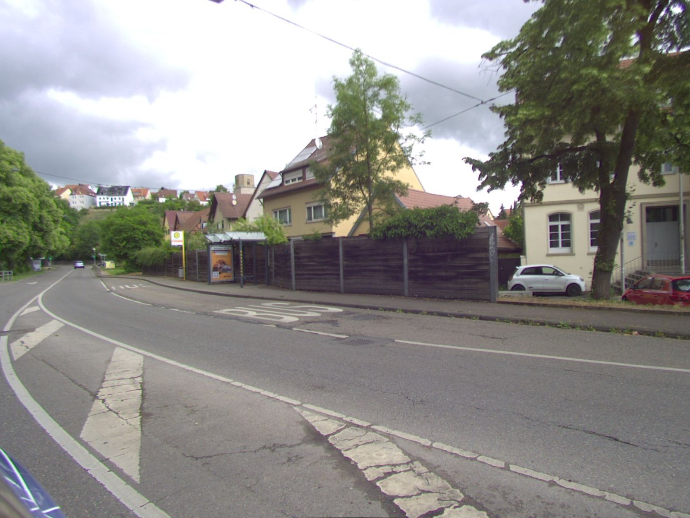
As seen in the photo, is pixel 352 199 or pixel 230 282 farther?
pixel 230 282

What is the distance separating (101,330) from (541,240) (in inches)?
823

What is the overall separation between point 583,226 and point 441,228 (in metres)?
13.7

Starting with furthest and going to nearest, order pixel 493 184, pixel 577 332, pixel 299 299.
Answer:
1. pixel 299 299
2. pixel 493 184
3. pixel 577 332

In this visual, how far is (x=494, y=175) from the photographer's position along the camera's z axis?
13.2 metres

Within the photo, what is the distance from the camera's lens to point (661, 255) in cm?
2164

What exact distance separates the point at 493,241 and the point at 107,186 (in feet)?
106

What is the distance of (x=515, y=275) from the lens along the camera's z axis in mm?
21251

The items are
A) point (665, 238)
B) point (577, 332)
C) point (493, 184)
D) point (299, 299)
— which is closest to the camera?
point (577, 332)

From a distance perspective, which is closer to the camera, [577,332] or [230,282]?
[577,332]

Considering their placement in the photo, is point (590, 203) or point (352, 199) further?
point (590, 203)

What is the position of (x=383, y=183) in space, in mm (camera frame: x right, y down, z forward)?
(1456, -2769, 16103)

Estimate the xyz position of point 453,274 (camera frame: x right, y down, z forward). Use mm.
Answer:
(3210, 435, 12643)

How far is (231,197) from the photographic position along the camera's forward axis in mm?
58050

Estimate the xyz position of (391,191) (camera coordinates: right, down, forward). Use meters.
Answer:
(1.78, -2.50, 16.22)

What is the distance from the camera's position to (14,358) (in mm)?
7236

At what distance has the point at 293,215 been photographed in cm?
3454

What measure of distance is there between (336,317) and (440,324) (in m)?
2.95

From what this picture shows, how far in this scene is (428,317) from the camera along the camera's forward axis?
34.7 feet

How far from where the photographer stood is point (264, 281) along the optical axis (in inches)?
900

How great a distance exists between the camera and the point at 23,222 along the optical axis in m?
48.8

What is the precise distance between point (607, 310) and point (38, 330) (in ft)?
43.2

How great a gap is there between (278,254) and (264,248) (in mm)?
2960
